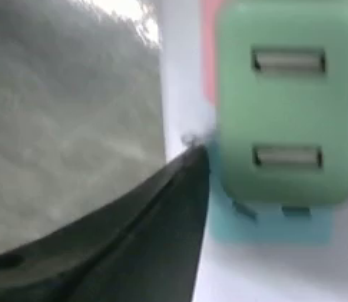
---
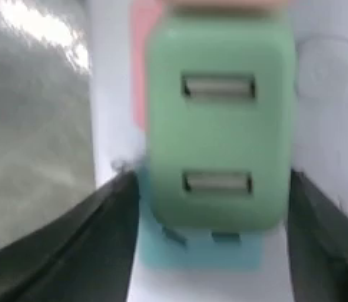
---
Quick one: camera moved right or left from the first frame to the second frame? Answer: right
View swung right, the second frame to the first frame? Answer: no
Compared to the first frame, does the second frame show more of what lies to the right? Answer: yes
